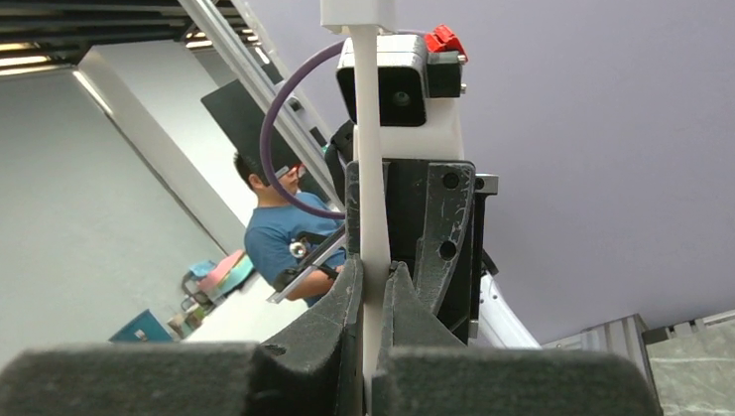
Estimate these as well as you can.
Estimate how far from the lens the spot at (598, 40) is. Measure in metres. Leave out the unit.
0.53
In this image, which is closer: the spot at (175, 76) or the spot at (431, 28)?
spot at (431, 28)
Of the spot at (640, 29) and the spot at (23, 155), which lies nearer to the camera?
spot at (640, 29)
does the camera sit more than 6 meters from the spot at (122, 70)
Write 1 for yes and 0 for no.
0
At what distance from the camera does the spot at (180, 88) appear in metres? Leave out the unit.
3.67
